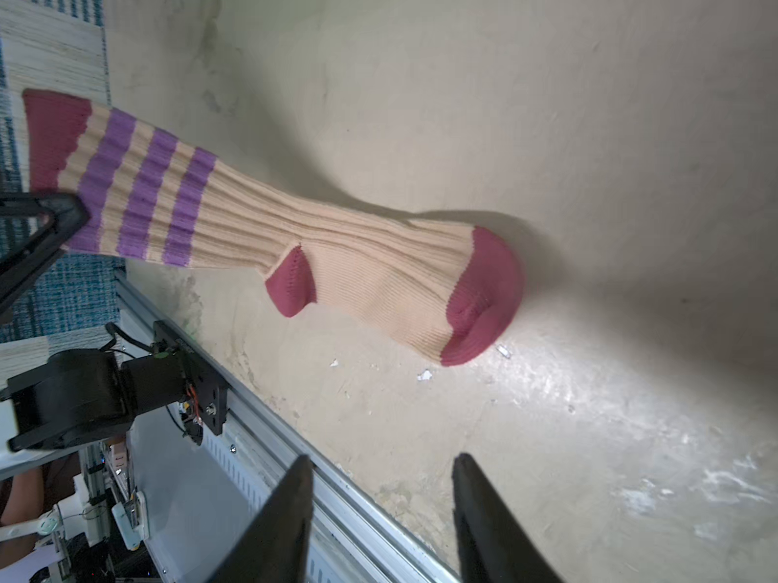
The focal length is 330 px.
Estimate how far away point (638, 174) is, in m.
0.124
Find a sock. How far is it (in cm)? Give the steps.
Location: (429, 279)
Edges: (30, 160), (516, 309)
Size in the image = √((516 − 30)² + (309 − 160)²) = 508 px
True size ≈ 26.4 cm
Depth = focal length × true size ÷ size in the image = 330 × 26.4 ÷ 508 = 17.1 cm
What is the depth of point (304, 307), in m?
0.265
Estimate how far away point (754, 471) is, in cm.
11.6
